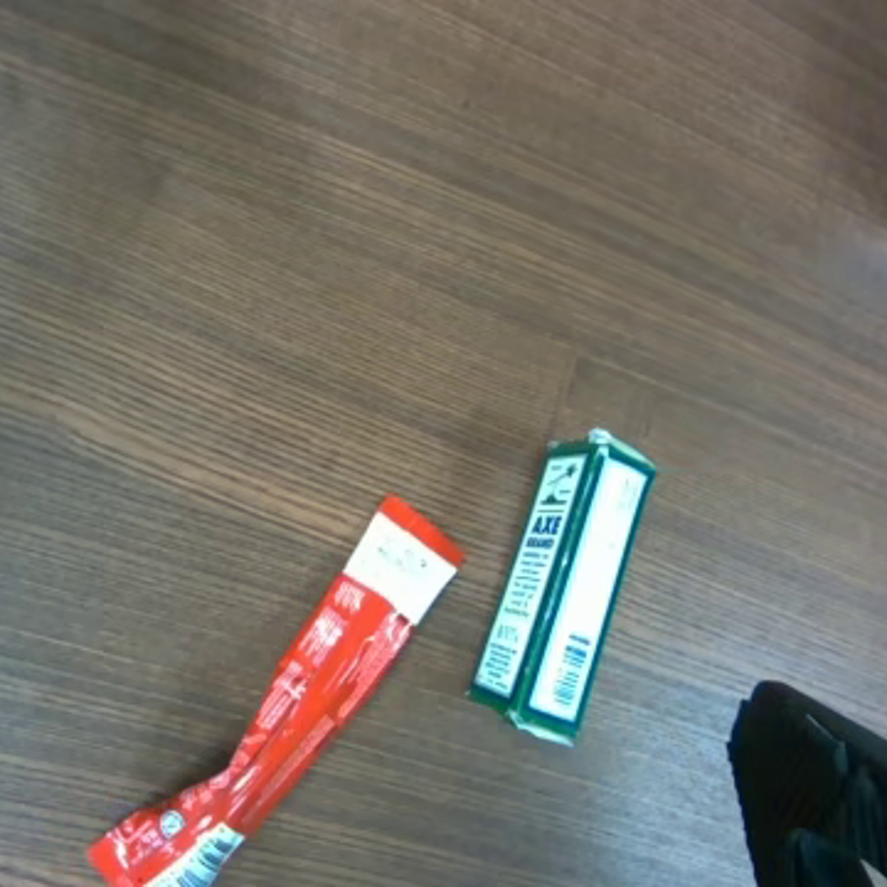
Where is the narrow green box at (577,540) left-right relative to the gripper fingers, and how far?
7.7 centimetres right.

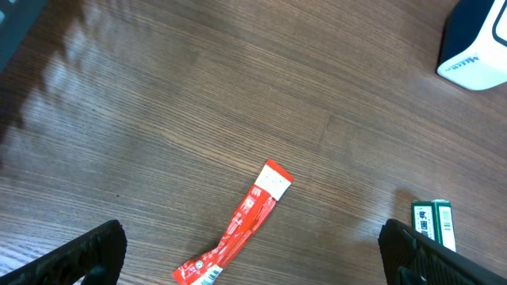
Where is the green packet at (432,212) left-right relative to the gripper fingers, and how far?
20.8 centimetres right.

